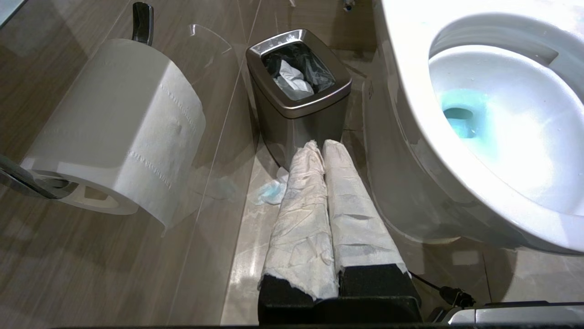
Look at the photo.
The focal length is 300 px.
Please tell me the depth of the spot at pixel (158, 304) as seen from the camera. Measure in inches. No need to be exact. Answer in a sentence. The camera is separated from the spot at pixel (158, 304) by 17 inches.
From the viewpoint of this shot, is the waste bin located at (299, 98) under 50 inches away? Yes
How far does the spot at pixel (93, 48) lie from the point of view of this shot? Measure in inches. No need to be exact. Answer in a sentence. The spot at pixel (93, 48) lies at roughly 10 inches from the camera.
Now determine: the spot at pixel (419, 123) or the spot at pixel (140, 153), which is farther from the camera? Answer in a sentence. Of the spot at pixel (419, 123) and the spot at pixel (140, 153), the one sitting further away is the spot at pixel (419, 123).
Quick check: how far is the spot at pixel (243, 142) from the spot at pixel (165, 209)? Measure in inches. No need to be exact. Reply in plain English. Straight-line distance, the spot at pixel (243, 142) to the spot at pixel (165, 209): 22 inches.
What's the z-distance of the spot at pixel (243, 142) from the camera? Measure in inches. No need to be exact. Answer in a sentence. The depth of the spot at pixel (243, 142) is 30 inches.
I wonder if the spot at pixel (165, 209) is further away from the camera than the spot at pixel (99, 122). Yes
